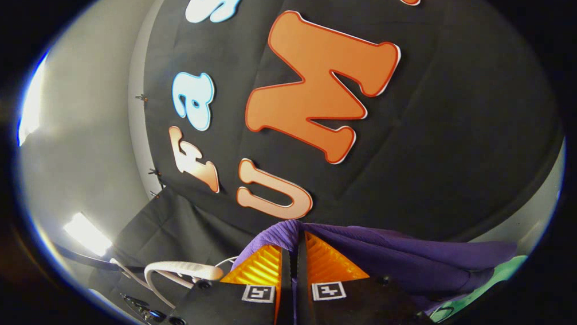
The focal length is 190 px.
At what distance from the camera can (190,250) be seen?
917mm

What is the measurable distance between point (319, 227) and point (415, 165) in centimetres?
44.2

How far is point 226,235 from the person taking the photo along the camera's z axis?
97.7cm

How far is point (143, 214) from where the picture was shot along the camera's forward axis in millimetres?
991

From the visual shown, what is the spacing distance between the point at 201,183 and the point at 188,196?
0.254 metres

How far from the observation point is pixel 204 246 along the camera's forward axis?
92.5 centimetres

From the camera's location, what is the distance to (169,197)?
103.9 centimetres

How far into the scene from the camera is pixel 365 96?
38.6 centimetres

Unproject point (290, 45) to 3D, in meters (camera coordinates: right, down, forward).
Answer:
(0.004, -0.324, 0.367)

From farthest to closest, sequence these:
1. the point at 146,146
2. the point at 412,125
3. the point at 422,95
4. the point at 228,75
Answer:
the point at 146,146 → the point at 228,75 → the point at 412,125 → the point at 422,95

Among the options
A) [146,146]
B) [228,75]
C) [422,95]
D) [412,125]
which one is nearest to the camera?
[422,95]

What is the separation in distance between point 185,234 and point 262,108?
99.8cm

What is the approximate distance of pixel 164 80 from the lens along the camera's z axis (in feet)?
1.845

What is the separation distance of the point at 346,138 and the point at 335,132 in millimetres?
34

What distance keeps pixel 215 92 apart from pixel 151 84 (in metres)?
0.430

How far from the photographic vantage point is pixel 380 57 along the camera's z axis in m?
0.315

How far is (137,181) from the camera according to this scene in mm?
1012

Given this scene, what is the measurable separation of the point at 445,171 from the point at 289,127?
50.6 centimetres

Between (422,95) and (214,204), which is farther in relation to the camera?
(214,204)

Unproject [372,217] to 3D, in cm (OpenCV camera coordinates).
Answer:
(31.0, 23.5, 60.9)

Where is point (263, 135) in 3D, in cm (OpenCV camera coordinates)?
(-7.5, -9.2, 55.0)

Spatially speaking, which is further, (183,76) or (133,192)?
(133,192)
